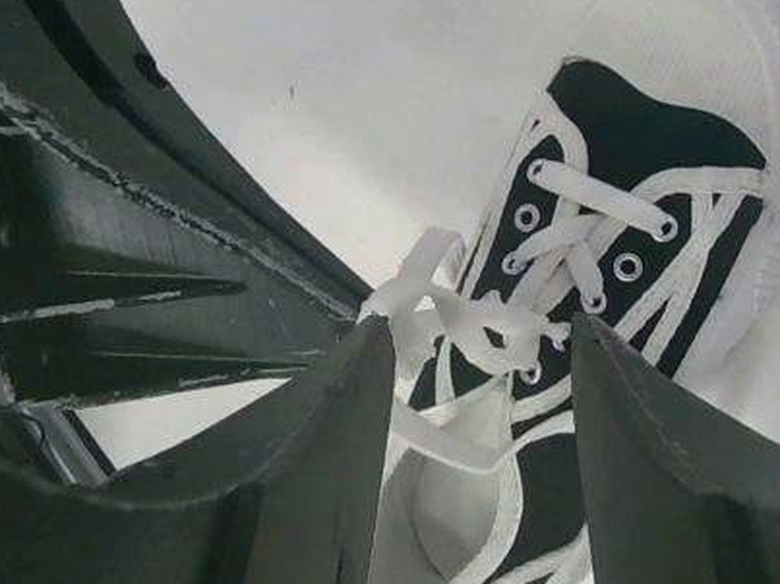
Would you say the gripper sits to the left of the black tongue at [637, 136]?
Yes.
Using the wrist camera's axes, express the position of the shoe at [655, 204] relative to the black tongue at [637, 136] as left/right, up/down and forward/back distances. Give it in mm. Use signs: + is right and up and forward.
4, -21, -6
